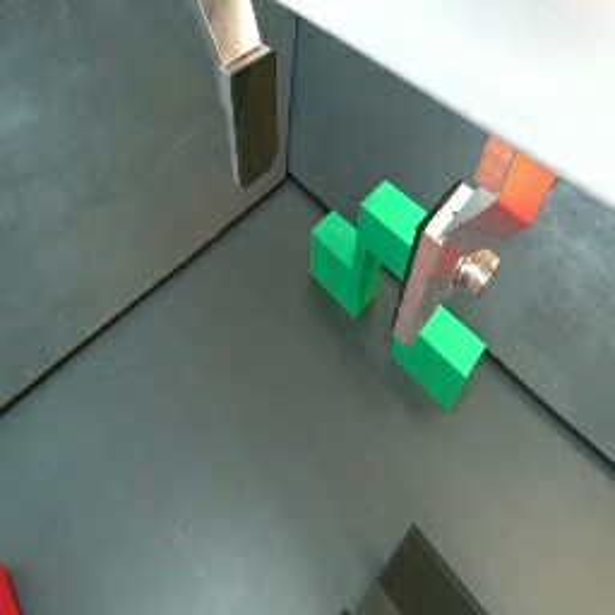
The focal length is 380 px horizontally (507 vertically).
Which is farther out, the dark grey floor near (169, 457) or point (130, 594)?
The dark grey floor near (169, 457) is farther.
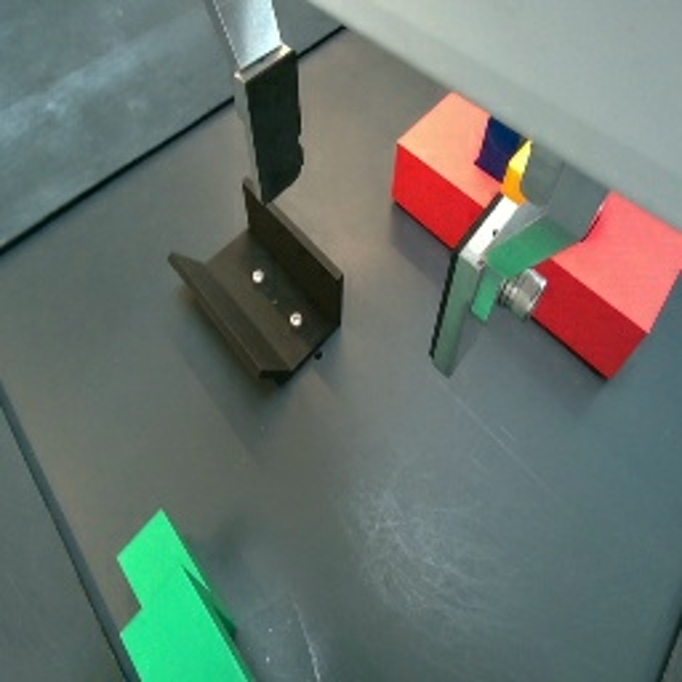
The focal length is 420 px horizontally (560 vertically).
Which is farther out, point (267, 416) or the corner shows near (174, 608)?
Point (267, 416) is farther.
